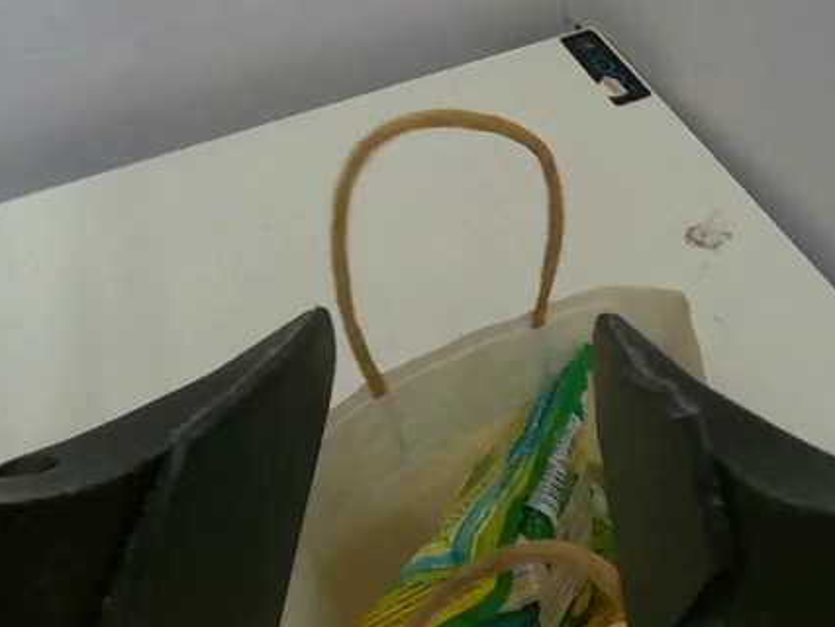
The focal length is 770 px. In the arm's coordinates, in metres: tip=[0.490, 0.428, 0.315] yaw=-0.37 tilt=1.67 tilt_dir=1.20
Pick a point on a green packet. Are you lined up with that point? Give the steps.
Green packet: pixel (522, 481)
Going straight down, the gripper lands at: (486, 557)
Gap right in the image ~ 0.011 m
Gap up in the image ~ 0.025 m
Image right, in the arm's axes = (cos(yaw), sin(yaw)) = (cos(-0.37), sin(-0.37)) = (0.932, -0.362)
Image up, in the arm's axes = (-sin(yaw), cos(yaw)) = (0.362, 0.932)
Move = gap right * image right + gap up * image up = 0.011 * (0.932, -0.362) + 0.025 * (0.362, 0.932) = (0.019, 0.019) m
Target = tip + move = (0.490, 0.428) + (0.019, 0.019) = (0.509, 0.447) m
Length of the move = sqrt(0.019**2 + 0.019**2) = 0.027 m
Lined up (within 0.02 m)? 0.027 >= 0.02, so no
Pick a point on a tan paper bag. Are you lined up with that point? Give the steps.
Tan paper bag: pixel (400, 449)
Going straight down, the gripper lands at: (486, 557)
Gap right in the image ~ -0.028 m
Gap up in the image ~ 0.033 m
Image right, in the arm's axes = (cos(yaw), sin(yaw)) = (cos(-0.37), sin(-0.37)) = (0.932, -0.362)
Image up, in the arm's axes = (-sin(yaw), cos(yaw)) = (0.362, 0.932)
Move = gap right * image right + gap up * image up = -0.028 * (0.932, -0.362) + 0.033 * (0.362, 0.932) = (-0.014, 0.041) m
Target = tip + move = (0.490, 0.428) + (-0.014, 0.041) = (0.476, 0.469) m
Length of the move = sqrt((-0.014)**2 + 0.041**2) = 0.043 m
Lined up (within 0.02 m)? 0.043 >= 0.02, so no
